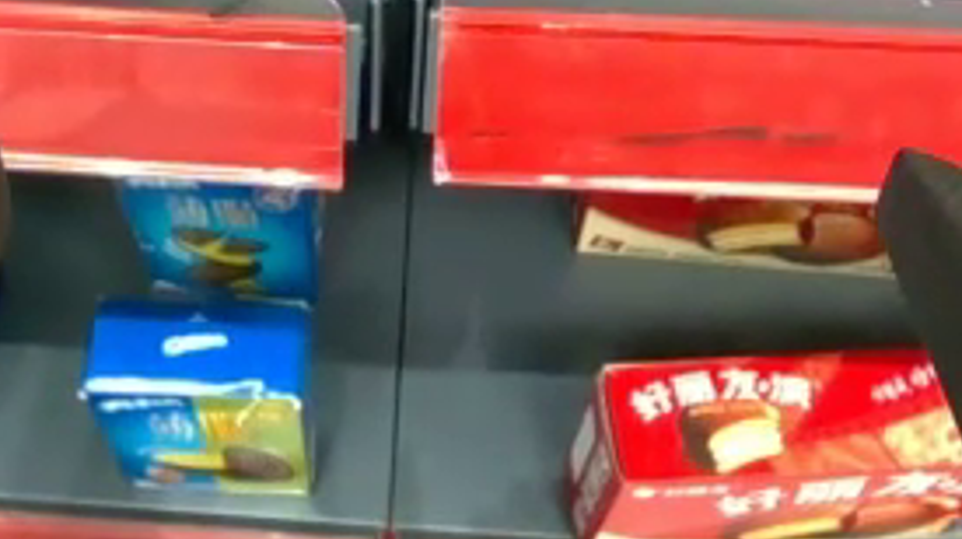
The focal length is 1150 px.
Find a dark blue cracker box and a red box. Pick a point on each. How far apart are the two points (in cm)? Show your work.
Dark blue cracker box: pixel (190, 390), depth ~ 47.2 cm
Red box: pixel (743, 449), depth ~ 47.6 cm
Offset across the image ~ 23.1 cm
Depth offset = 47.6 - 47.2 = 0.4 cm
Total distance = sqrt(offset across the image**2 + depth offset**2) = sqrt(23.1**2 + 0.4**2) = 23.1 cm
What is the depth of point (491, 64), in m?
0.23
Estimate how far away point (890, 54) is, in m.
0.23
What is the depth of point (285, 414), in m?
0.48
